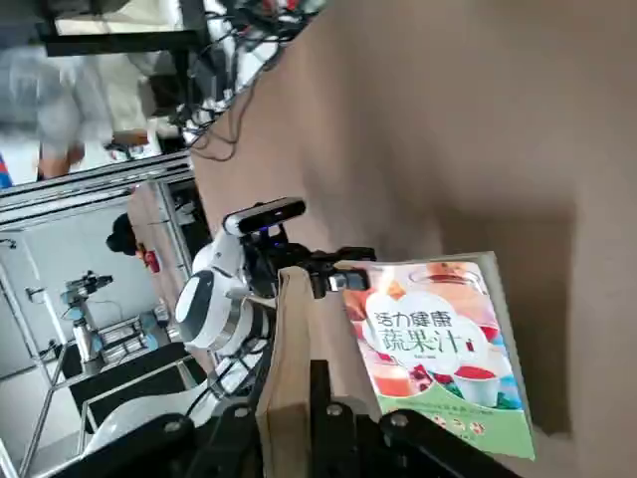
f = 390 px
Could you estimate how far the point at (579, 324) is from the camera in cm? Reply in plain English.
34.1cm from the camera.
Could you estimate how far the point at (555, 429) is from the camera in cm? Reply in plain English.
39.7cm from the camera.
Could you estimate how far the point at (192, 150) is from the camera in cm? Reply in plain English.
124.5cm from the camera.
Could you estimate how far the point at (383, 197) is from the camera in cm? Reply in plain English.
51.6cm from the camera.
